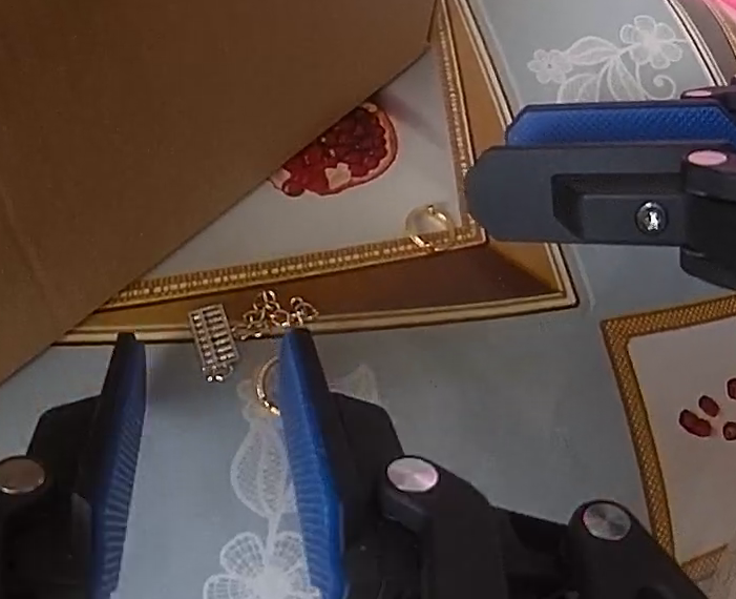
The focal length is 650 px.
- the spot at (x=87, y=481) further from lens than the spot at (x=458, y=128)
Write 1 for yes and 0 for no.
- 0
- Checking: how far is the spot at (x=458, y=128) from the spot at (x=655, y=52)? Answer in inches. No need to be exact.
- Roughly 3in.
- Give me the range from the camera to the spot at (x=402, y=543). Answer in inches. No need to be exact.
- 3in from the camera.
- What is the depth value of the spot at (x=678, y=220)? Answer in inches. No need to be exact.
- That's 4in.
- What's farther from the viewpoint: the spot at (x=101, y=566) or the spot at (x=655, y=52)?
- Looks like the spot at (x=655, y=52).
